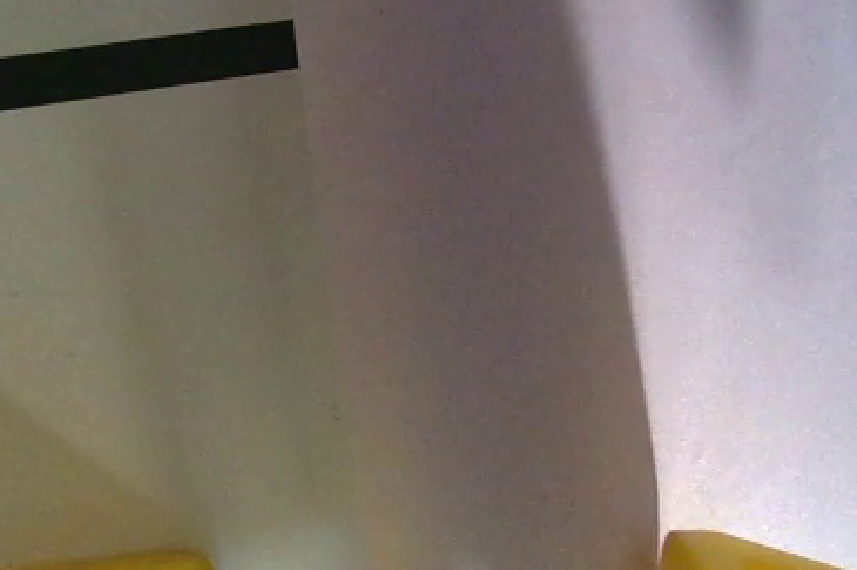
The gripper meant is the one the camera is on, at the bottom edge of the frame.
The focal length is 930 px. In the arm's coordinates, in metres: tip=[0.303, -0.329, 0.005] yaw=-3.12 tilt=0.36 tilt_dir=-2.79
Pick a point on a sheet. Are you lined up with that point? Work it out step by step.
Sheet: pixel (759, 130)
Where the gripper would land: (415, 566)
Offset right in the image ~ 0.033 m
Offset up in the image ~ 0.043 m
Image right, in the arm's axes = (cos(yaw), sin(yaw)) = (cos(-3.12), sin(-3.12)) = (-1.000, -0.022)
Image up, in the arm's axes = (-sin(yaw), cos(yaw)) = (0.022, -1.000)
Move = offset right * image right + offset up * image up = 0.033 * (-1.000, -0.022) + 0.043 * (0.022, -1.000) = (-0.032, -0.044) m
New position = tip + move = (0.303, -0.329) + (-0.032, -0.044) = (0.271, -0.373) m
Length of the move = sqrt((-0.032)**2 + (-0.044)**2) = 0.054 m
Lined up (within 0.02 m)? 0.054 >= 0.02, so no
